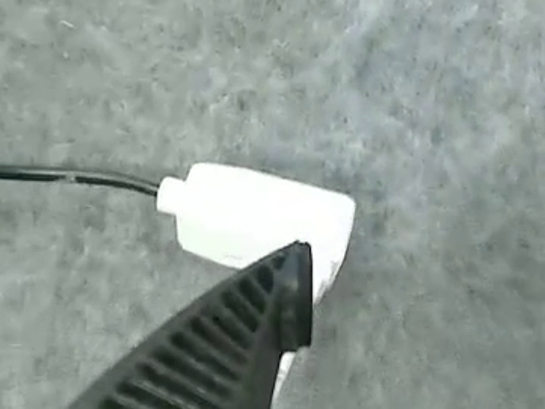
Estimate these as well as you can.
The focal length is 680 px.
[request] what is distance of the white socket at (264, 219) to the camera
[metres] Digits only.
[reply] 0.199
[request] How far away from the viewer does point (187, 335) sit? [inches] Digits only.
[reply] 4.1
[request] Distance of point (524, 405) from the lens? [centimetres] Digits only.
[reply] 22.3
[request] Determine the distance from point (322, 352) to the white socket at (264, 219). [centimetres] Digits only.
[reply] 5.3
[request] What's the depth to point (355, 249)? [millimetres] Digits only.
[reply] 225
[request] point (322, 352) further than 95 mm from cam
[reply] yes
